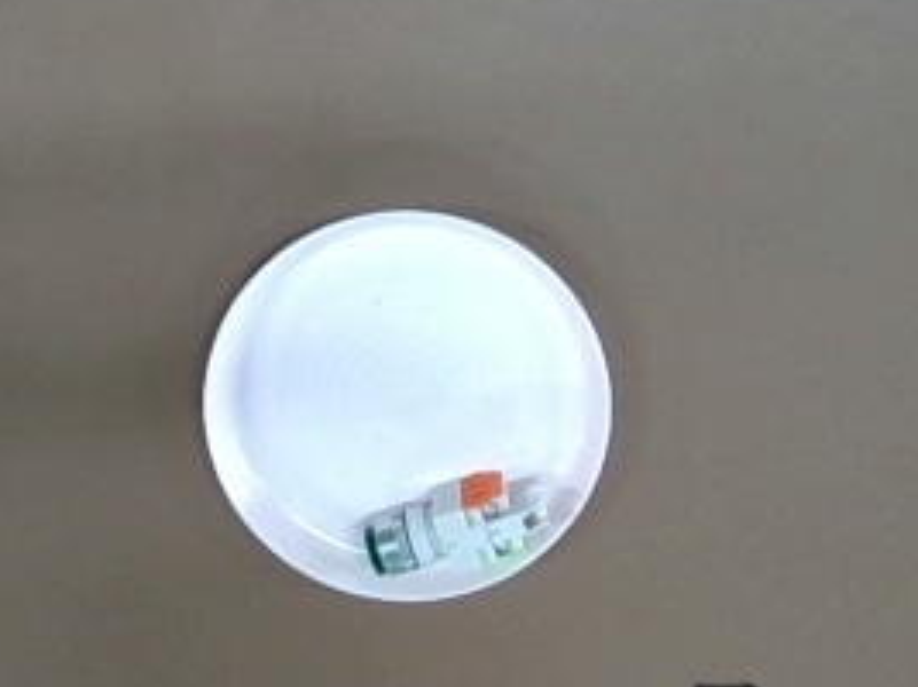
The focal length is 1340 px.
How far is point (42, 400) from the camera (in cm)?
62.9
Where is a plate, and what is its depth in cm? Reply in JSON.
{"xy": [400, 352], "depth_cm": 61.3}
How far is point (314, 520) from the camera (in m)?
0.63
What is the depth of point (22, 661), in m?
0.65
